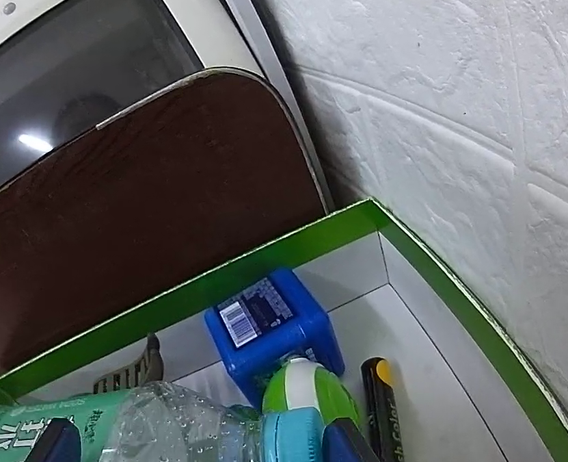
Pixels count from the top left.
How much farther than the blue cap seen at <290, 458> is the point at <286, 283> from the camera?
4.6 in.
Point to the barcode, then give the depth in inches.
<239, 324>, 8.0 in
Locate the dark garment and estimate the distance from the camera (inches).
Can't see any dark garment.
